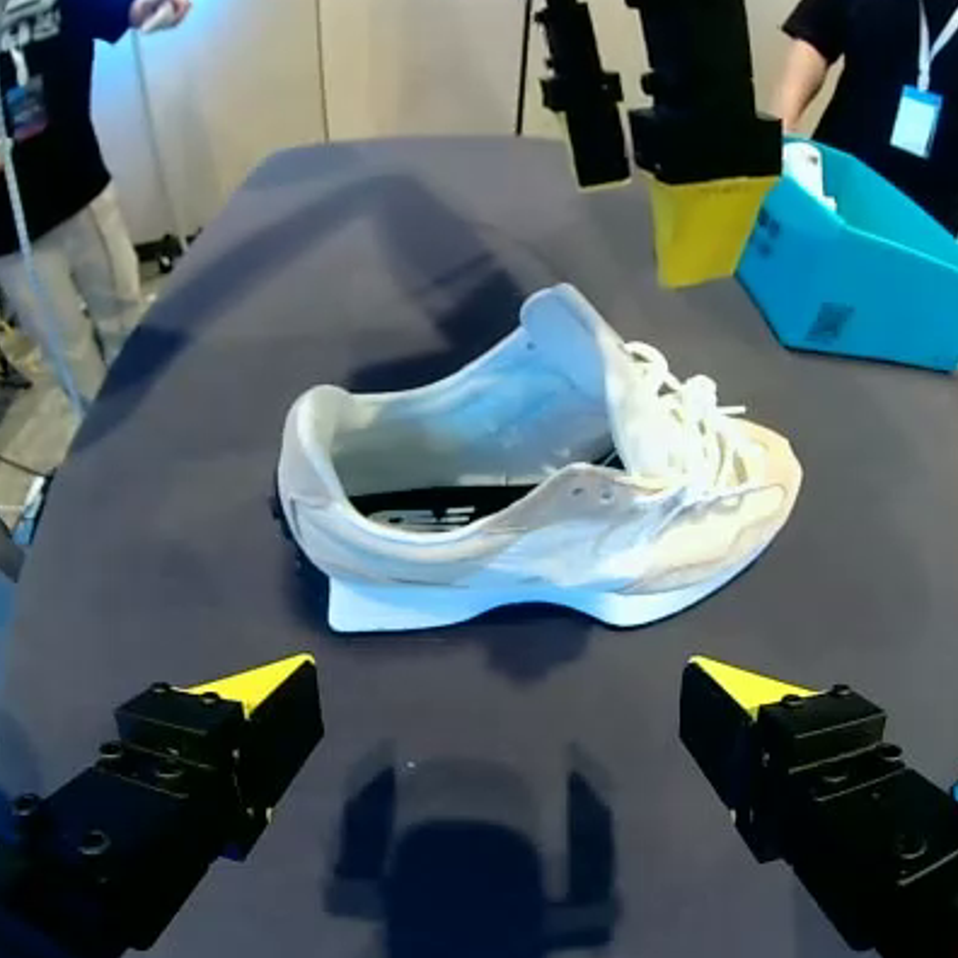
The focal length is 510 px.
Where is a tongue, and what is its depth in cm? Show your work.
Pixel: (569, 332)
Endpoints: (539, 292), (669, 465)
Size in the image = sqrt((669 - 539)^2 + (465 - 292)^2) = 216 px
Physical size: about 9.1 cm
Depth = focal length * physical size / size in the image = 510 * 9.1 / 216 = 21.5 cm
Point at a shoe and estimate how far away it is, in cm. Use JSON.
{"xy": [584, 480], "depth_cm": 18.6}
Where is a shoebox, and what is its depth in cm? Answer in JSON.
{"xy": [860, 274], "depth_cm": 34.7}
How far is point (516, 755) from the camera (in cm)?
22.2
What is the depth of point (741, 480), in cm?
24.1
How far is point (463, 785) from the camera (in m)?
0.21
